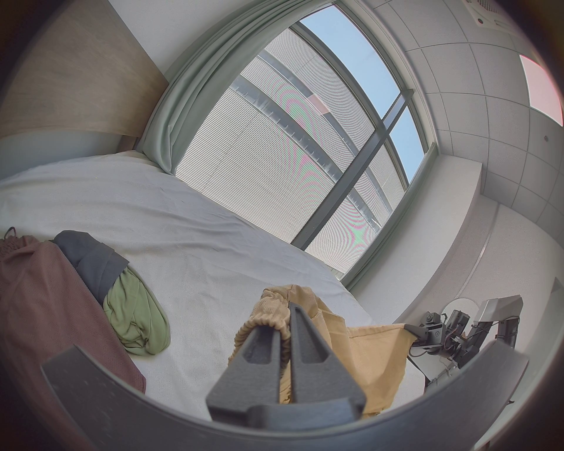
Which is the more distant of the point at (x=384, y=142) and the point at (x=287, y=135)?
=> The point at (x=384, y=142)
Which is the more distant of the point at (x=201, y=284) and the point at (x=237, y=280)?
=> The point at (x=237, y=280)
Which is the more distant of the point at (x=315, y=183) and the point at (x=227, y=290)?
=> The point at (x=315, y=183)
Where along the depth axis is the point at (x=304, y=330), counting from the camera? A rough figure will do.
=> 0.06 m
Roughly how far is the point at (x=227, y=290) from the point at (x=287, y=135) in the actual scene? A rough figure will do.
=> 1.19 m
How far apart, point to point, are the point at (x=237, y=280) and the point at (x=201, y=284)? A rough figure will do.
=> 0.13 m
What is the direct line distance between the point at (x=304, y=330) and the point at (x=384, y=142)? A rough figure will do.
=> 2.14 m
